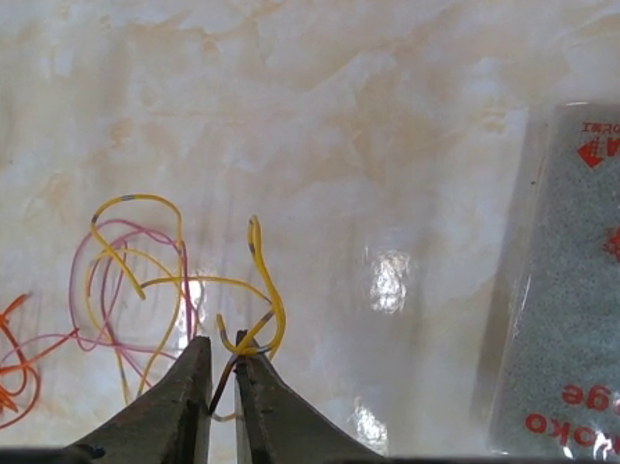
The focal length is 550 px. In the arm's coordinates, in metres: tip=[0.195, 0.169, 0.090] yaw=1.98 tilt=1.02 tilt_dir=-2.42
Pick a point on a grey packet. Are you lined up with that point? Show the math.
Grey packet: at (590, 374)
Going straight down, the gripper lands at: (315, 335)
Error right in the picture: about 0.092 m
Error up in the picture: about -0.008 m
Picture right, in the arm's axes = (cos(yaw), sin(yaw)) = (cos(1.98), sin(1.98)) = (-0.398, 0.917)
Picture up, in the arm's axes = (-sin(yaw), cos(yaw)) = (-0.917, -0.398)
Move = error right * picture right + error up * picture up = 0.092 * (-0.398, 0.917) + (-0.008) * (-0.917, -0.398) = (-0.029, 0.088) m
Goal = tip + move = (0.195, 0.169) + (-0.029, 0.088) = (0.166, 0.257) m
Distance to move = sqrt((-0.029)^2 + 0.088^2) = 0.093 m
Lined up (within 0.02 m)? 0.093 >= 0.02, so no
